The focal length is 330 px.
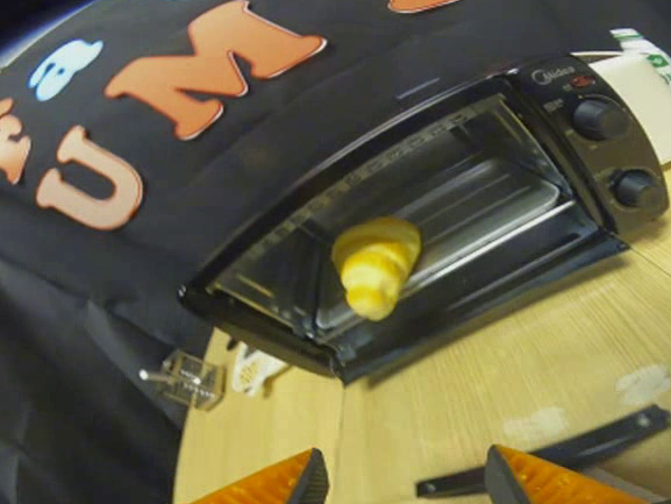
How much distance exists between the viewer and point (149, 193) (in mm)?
641

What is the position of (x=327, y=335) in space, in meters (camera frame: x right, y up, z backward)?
(-0.008, -0.086, -0.327)

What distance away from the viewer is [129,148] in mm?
566

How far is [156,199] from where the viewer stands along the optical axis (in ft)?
2.140

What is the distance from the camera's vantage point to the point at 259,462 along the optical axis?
0.338 meters

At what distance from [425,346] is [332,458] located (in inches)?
5.73

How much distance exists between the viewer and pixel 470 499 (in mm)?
164

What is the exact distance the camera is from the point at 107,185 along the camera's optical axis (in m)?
0.607

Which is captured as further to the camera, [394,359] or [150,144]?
[150,144]

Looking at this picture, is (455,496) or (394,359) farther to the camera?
(394,359)

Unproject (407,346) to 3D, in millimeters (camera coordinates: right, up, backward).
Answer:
(66, -85, -289)

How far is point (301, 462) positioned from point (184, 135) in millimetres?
637

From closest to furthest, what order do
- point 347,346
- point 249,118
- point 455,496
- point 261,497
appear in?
point 261,497 → point 455,496 → point 347,346 → point 249,118

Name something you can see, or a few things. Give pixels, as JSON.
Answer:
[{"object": "toaster oven", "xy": [414, 227]}, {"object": "croissant", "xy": [376, 264]}]

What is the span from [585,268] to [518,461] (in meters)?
0.212

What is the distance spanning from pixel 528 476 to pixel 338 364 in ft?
0.838

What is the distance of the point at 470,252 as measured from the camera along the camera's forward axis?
286 millimetres

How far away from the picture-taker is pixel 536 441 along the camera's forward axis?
0.167m
